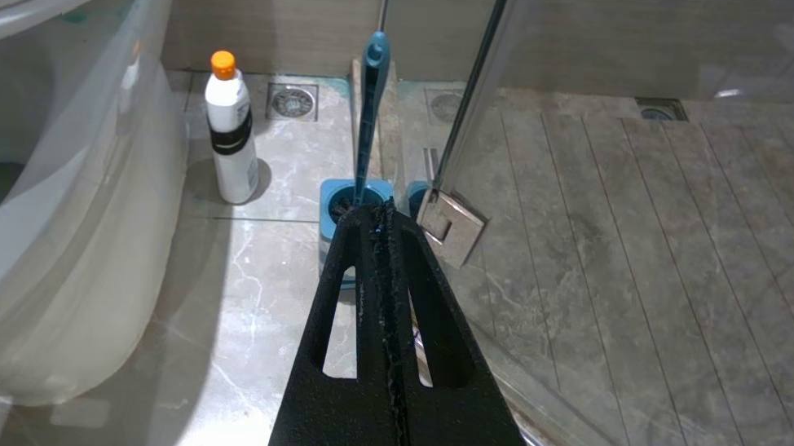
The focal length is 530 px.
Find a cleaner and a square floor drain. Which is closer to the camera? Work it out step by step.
Cleaner: at (230, 121), depth ≈ 67.9 cm
Square floor drain: at (292, 96), depth ≈ 93.2 cm
Comparison: 67.9 < 93.2
Closer: cleaner
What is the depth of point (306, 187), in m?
0.843
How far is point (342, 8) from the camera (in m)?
0.850
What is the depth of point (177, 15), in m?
0.856
